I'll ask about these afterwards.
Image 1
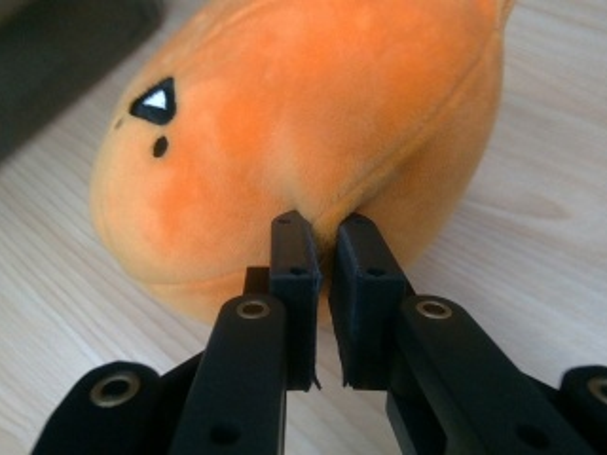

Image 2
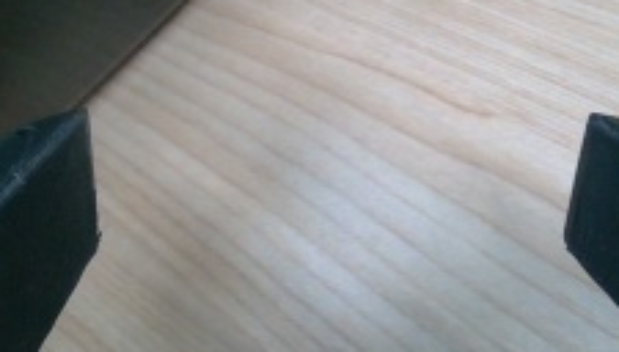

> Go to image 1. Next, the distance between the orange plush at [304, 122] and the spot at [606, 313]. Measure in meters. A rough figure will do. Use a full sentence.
In the real scene, the orange plush at [304, 122] and the spot at [606, 313] are separated by 0.13 meters, point to point.
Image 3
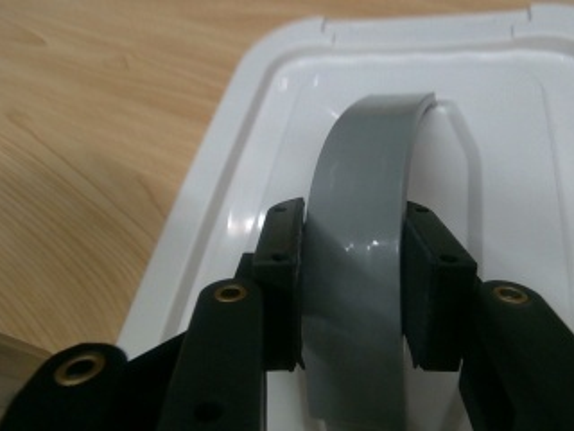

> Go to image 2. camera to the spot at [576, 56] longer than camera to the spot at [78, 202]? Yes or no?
Yes
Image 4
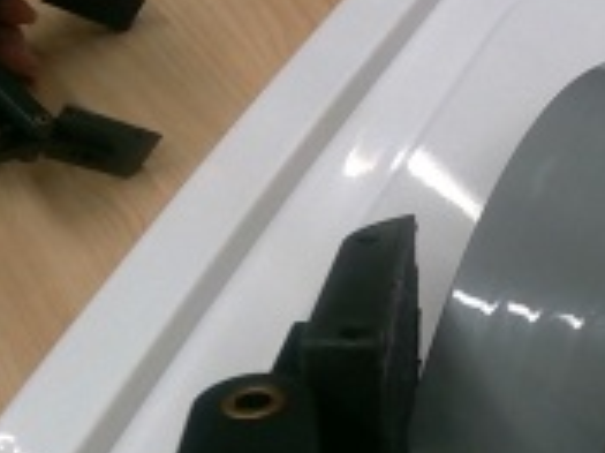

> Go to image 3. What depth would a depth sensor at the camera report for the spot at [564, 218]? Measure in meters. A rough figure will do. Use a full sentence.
The estimated depth of the spot at [564, 218] from the camera is 0.13 meters.
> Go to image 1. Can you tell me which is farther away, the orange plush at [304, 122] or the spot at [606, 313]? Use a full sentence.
Of the orange plush at [304, 122] and the spot at [606, 313], the one farther from the camera is the spot at [606, 313].
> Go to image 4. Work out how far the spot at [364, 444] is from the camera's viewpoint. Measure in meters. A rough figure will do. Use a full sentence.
The range from the camera to the spot at [364, 444] is 0.07 meters.
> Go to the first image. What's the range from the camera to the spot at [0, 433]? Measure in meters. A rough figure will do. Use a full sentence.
Relative to the camera, the spot at [0, 433] sits at a depth of 0.17 meters.
